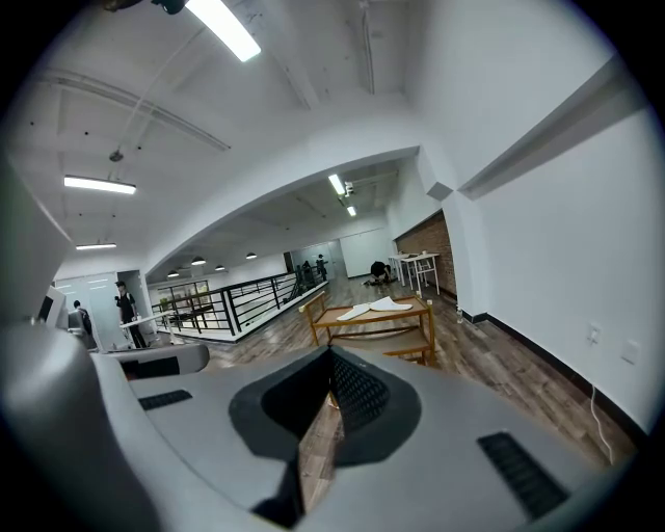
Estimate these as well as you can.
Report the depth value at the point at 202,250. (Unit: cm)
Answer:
Approx. 506.6 centimeters.
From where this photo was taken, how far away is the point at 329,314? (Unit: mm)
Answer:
Approx. 1052 millimeters.
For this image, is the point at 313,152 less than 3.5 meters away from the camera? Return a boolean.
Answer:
True
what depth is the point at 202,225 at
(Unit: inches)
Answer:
Approx. 92.5 inches.
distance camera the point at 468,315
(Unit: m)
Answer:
Approx. 1.461 meters.
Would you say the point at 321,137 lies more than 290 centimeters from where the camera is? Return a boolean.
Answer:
False
